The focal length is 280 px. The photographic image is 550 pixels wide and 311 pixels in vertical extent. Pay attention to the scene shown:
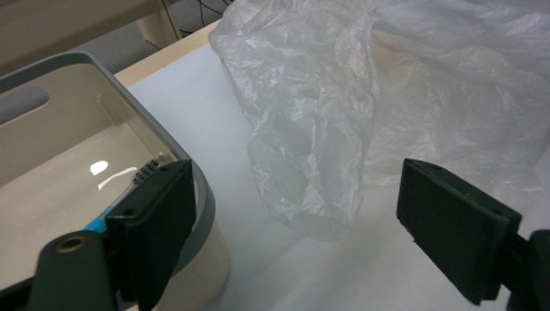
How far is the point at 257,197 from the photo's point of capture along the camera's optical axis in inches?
9.58

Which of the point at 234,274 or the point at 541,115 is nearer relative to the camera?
the point at 234,274

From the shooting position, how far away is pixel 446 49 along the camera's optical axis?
34.4 centimetres

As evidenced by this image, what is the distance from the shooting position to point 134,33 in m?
2.144

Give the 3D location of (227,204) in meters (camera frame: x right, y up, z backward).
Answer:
(-0.041, -0.042, -0.244)

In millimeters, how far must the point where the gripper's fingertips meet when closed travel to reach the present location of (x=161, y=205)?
56

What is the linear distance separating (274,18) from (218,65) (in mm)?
155

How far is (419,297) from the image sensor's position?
180 mm

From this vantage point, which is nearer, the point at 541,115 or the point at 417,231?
the point at 417,231

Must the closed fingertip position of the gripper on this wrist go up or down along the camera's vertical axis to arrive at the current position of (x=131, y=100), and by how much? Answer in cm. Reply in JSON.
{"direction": "up", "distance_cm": 4.8}

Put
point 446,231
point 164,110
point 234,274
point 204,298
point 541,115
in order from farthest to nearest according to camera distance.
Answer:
point 164,110, point 541,115, point 234,274, point 204,298, point 446,231

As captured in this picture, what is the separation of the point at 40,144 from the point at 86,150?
43 millimetres

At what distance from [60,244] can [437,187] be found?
0.094 m

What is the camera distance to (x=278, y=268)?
20.3cm

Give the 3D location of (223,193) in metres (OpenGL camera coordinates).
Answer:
(-0.045, -0.034, -0.251)

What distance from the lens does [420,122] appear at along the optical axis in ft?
0.902

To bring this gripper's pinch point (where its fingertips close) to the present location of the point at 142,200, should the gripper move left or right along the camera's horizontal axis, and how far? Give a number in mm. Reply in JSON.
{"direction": "left", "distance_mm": 44}

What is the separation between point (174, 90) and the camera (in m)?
0.364

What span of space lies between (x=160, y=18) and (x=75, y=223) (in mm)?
1626

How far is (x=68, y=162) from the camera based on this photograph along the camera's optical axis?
29.7 cm

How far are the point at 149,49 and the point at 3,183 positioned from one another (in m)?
1.919

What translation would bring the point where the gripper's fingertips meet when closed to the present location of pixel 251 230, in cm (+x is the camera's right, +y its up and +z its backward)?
(-2.9, -5.2, -11.1)

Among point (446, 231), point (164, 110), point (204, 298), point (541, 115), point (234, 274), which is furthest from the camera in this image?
point (164, 110)

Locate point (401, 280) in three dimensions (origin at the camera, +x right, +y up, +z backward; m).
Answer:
(0.085, -0.083, -0.187)

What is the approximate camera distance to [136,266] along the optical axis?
0.065 metres

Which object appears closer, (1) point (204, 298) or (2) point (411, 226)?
(2) point (411, 226)

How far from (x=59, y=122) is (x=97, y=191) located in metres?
0.097
